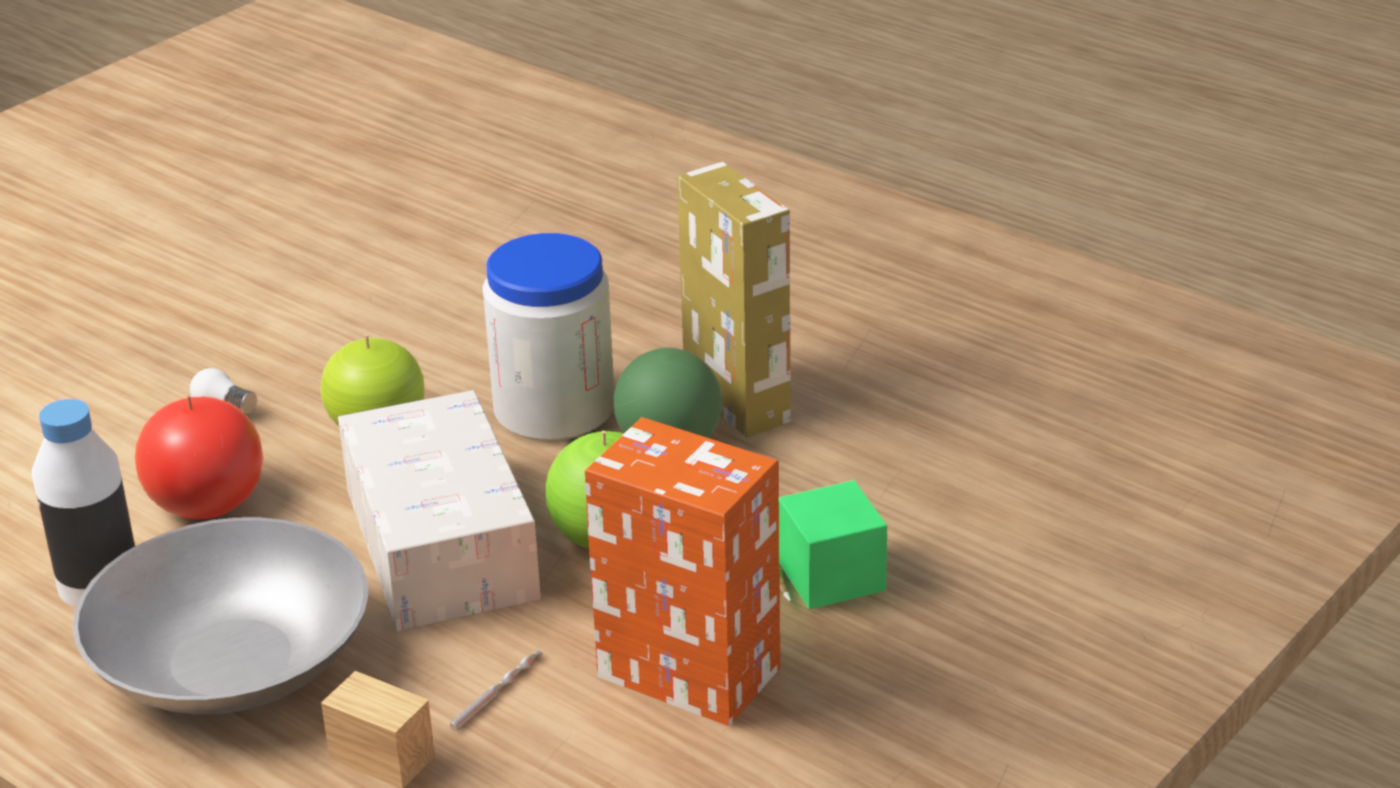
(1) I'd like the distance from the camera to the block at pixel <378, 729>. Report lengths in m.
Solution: About 1.32 m.
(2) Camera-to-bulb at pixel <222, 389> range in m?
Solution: About 1.65 m.
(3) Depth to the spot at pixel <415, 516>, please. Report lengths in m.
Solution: About 1.45 m.
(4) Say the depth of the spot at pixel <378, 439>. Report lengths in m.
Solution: About 1.52 m.
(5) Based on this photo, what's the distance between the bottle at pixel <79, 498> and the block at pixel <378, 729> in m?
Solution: About 0.26 m.
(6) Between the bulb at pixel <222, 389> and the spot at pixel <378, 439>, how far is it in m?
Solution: About 0.18 m.
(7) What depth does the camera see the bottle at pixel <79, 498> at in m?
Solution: About 1.44 m.
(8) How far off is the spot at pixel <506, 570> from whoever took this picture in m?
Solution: About 1.46 m.
